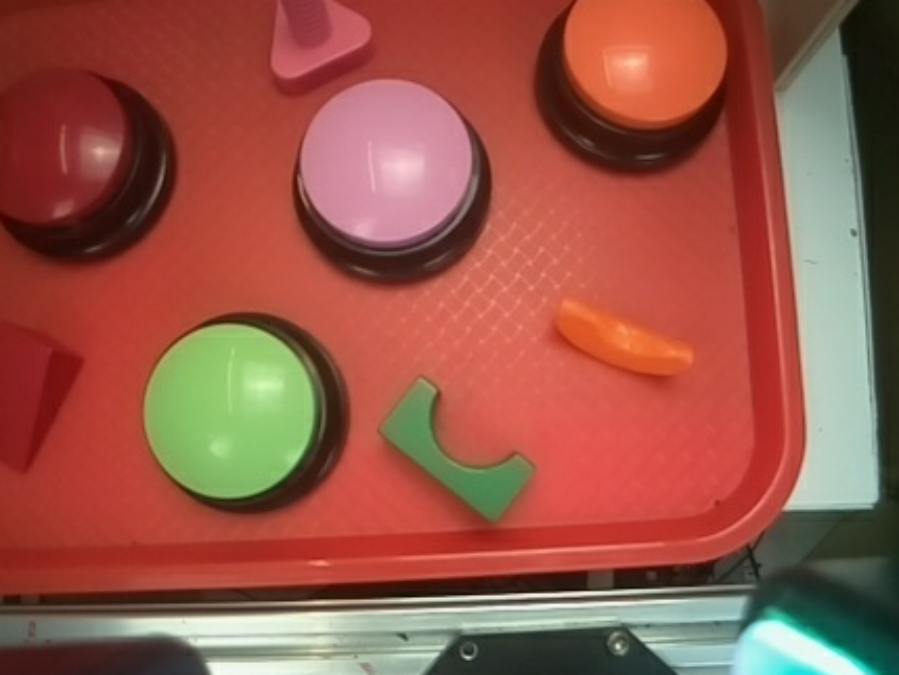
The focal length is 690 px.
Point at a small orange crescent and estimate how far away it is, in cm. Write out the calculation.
Position in the image: (625, 338)
Edges: (555, 317), (687, 370)
Size in pixels = sqrt((687 - 555)**2 + (370 - 317)**2) = 142 px
Real size ~ 6.0 cm
Depth = focal length * real size / size in pixels = 690 * 6.0 / 142 = 29.2 cm
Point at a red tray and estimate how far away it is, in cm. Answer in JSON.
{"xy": [357, 558], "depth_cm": 29.5}
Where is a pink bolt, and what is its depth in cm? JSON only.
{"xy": [307, 26], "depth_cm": 30.0}
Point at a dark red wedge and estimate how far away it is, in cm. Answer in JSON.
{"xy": [26, 393], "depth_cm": 30.0}
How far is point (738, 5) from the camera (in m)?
0.314
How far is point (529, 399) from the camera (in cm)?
31.1
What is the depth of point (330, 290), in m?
0.314
